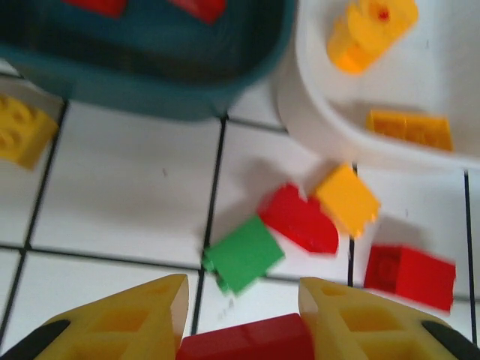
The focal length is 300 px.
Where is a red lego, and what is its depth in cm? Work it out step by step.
Position in the image: (400, 270)
Edges: (405, 297), (419, 250)
Apparent size = √((419 - 405)² + (297 - 250)²) = 49 px
Actual size ≈ 2.9 cm
Depth = focal length · actual size / apparent size = 300 · 2.9 / 49 = 17.8 cm
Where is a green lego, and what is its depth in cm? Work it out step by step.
Position in the image: (242, 258)
Edges: (217, 275), (272, 235)
Apparent size = √((272 - 217)² + (275 - 235)²) = 68 px
Actual size ≈ 3.9 cm
Depth = focal length · actual size / apparent size = 300 · 3.9 / 68 = 17.2 cm
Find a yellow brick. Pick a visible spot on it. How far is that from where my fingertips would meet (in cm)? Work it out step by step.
Where the fingertips would meet: at (243, 289), depth ≈ 9.4 cm
Yellow brick: at (342, 194), depth ≈ 19.3 cm
Forward = object depth - fingertip depth = 19.3 - 9.4 = 9.9 cm
Right of the fingertips ≈ 6.6 cm
Down from the fingertips ≈ -2.6 cm
Distance = √(forward² + right² + down²) = √(9.9² + 6.6² + (-2.6)²) = 12.2 cm
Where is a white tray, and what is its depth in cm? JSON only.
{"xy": [429, 73], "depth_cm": 24.6}
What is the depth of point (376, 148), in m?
0.149
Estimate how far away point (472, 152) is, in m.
0.199
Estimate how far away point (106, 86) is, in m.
0.132
